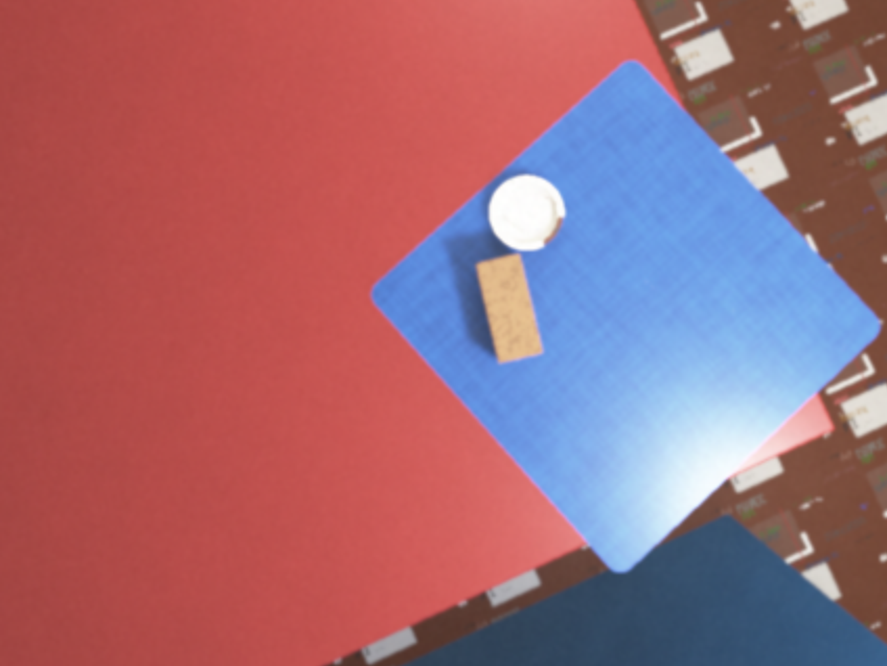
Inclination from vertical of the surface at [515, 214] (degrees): 90
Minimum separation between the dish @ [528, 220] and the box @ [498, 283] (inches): 0.2
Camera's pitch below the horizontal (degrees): 86
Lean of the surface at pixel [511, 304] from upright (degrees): 90
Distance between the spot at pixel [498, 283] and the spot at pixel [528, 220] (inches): 2.5
